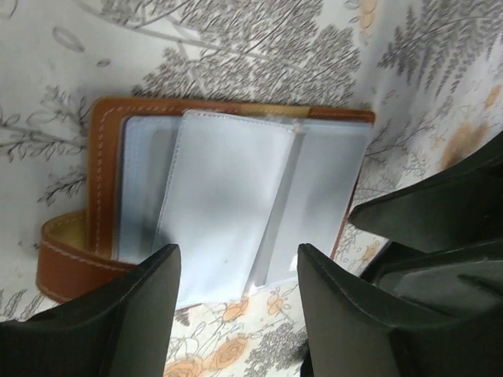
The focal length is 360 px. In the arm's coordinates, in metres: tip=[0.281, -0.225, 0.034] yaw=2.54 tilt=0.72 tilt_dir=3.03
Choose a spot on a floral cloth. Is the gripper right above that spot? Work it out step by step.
Floral cloth: at (5, 64)
Where the gripper would land: (222, 232)
Gap right in the image: about -0.060 m
Gap up in the image: about 0.075 m
Image right, in the arm's axes = (cos(yaw), sin(yaw)) = (cos(2.54), sin(2.54)) = (-0.824, 0.566)
Image up, in the arm's axes = (-sin(yaw), cos(yaw)) = (-0.566, -0.824)
Move = gap right * image right + gap up * image up = -0.060 * (-0.824, 0.566) + 0.075 * (-0.566, -0.824) = (0.007, -0.096) m
New position = tip + move = (0.281, -0.225) + (0.007, -0.096) = (0.288, -0.321) m
Length of the move = sqrt(0.007^2 + (-0.096)^2) = 0.096 m
Lined up (within 0.02 m)? 0.096 >= 0.02, so no
